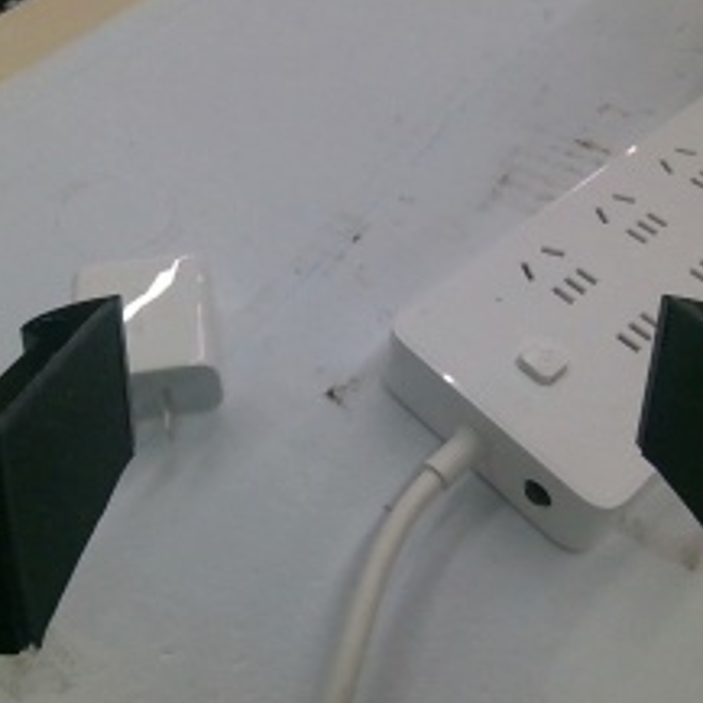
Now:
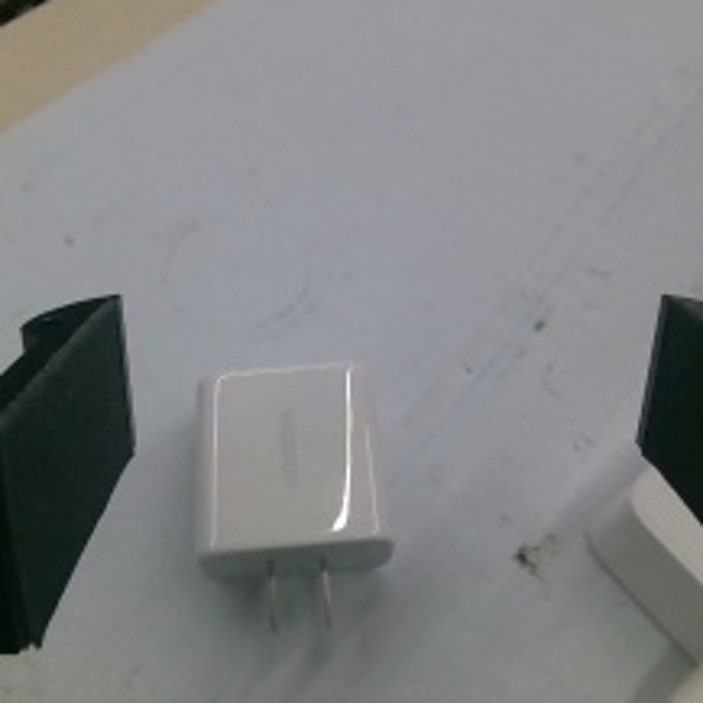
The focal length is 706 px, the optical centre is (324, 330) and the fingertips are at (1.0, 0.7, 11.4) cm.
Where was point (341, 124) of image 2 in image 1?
[207, 106]
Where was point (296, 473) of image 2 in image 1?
[143, 327]
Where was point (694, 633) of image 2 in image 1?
[449, 423]
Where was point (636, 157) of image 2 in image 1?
[443, 117]
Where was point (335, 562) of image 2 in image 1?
[177, 396]
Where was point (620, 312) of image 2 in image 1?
[420, 225]
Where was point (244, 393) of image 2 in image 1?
[102, 279]
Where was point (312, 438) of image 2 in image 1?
[154, 304]
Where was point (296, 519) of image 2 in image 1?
[141, 357]
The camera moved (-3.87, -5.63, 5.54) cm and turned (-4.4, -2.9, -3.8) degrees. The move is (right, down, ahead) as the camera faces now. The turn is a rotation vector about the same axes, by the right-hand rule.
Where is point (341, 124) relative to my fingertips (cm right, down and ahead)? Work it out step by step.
Match in image 1: (207, 106)
Lens distortion: small
Corrected for the turn = (207, 106) rotated by (4.4, 2.9, 3.8) degrees = (258, 40)
Shift in y = 40 − 124 = -84 px
Pixels from centre = 40 − 330 = -290 px
Depth = (focal length × move down − pixels from centre × move ahead) ÷ shift = (706 × (-5.63) − (-290) × 5.54) ÷ (-84) = (-3974.78 − (-1606.6)) ÷ (-84) = -2368.18 ÷ (-84) = 28.2 cm
Right of the camera = (x − centre x) × depth ÷ focal length = (341 − 324) × 28.2 ÷ 706 = 0.7 cm
Down from the camera = (y − centre y) × depth ÷ focal length = (124 − 330) × 28.2 ÷ 706 = -8.2 cm
Offset = (right, down, depth) − fingertips = (0.7, -8.2, 28.2) − (1.0, 0.7, 11.4) = (-0.3, -8.9, 16.8) cm
Is that point where the fingertips would close? no
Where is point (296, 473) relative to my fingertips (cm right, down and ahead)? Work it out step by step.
Match in image 1: (143, 327)
Lens distortion: small
Corrected for the turn = (143, 327) rotated by (4.4, 2.9, 3.8) degrees = (182, 262)
Shift in y = 262 − 473 = -211 px
Pixels from centre = 262 − 330 = -68 px
Depth = (focal length × move down − pixels from centre × move ahead) ÷ shift = (706 × (-5.63) − (-68) × 5.54) ÷ (-211) = (-3974.78 − (-376.72)) ÷ (-211) = -3598.06 ÷ (-211) = 17.1 cm
Right of the camera = (x − centre x) × depth ÷ focal length = (296 − 324) × 17.1 ÷ 706 = -0.7 cm
Down from the camera = (y − centre y) × depth ÷ focal length = (473 − 330) × 17.1 ÷ 706 = 3.5 cm
Offset = (right, down, depth) − fingertips = (-0.7, 3.5, 17.1) − (1.0, 0.7, 11.4) = (-1.7, 2.8, 5.7) cm
Is that point where the fingertips would close? no
